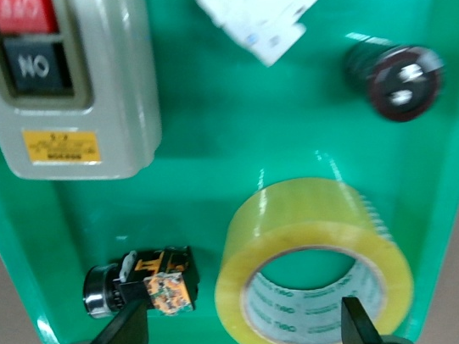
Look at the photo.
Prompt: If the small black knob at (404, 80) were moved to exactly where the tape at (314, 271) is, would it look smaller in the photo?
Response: yes

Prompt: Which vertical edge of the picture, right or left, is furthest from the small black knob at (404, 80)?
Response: left

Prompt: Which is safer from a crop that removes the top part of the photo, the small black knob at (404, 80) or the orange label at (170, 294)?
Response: the orange label

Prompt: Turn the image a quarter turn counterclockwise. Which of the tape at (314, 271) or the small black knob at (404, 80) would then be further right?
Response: the tape

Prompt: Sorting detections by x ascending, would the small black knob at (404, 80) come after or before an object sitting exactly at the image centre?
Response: after

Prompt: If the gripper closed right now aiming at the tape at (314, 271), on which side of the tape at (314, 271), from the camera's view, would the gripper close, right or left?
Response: left

